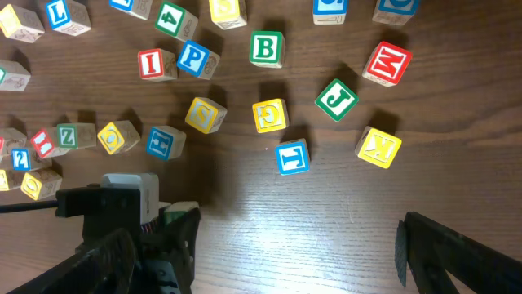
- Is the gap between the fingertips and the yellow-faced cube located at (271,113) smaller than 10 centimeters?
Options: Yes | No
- No
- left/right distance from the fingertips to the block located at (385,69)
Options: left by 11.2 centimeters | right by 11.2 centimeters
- right by 11.2 centimeters
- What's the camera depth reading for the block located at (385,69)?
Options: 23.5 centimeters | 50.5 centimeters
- 23.5 centimeters
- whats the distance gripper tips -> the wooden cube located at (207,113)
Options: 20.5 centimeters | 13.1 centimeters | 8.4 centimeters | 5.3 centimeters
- 20.5 centimeters
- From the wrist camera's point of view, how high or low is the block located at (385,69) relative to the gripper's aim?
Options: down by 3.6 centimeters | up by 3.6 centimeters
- up by 3.6 centimeters
